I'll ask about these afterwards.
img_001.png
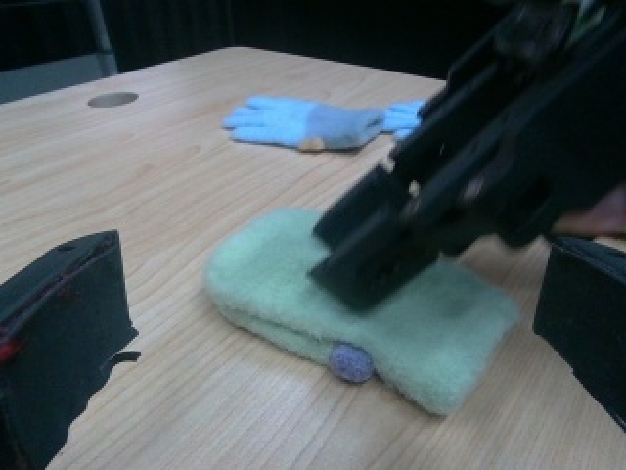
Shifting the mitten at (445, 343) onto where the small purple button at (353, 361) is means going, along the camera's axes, 0.031 meters to the left, 0.007 meters down and 0.003 meters forward.
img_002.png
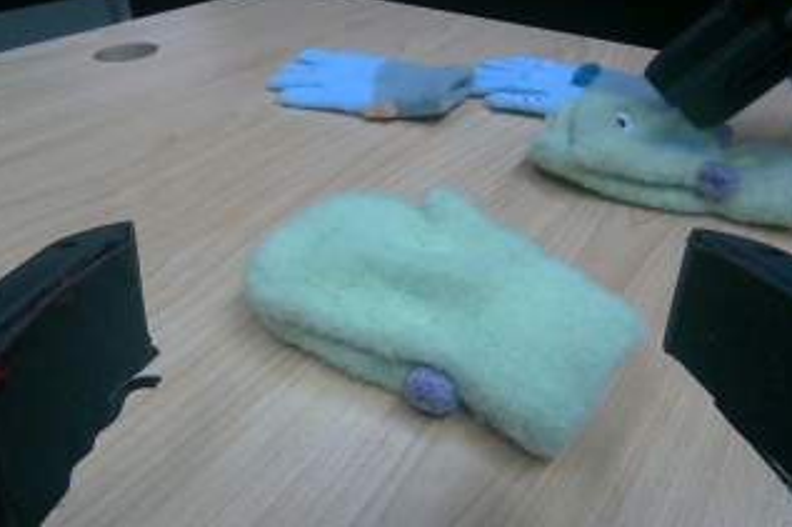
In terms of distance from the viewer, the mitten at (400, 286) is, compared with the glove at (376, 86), closer.
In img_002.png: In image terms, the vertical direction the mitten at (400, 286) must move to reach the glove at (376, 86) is up.
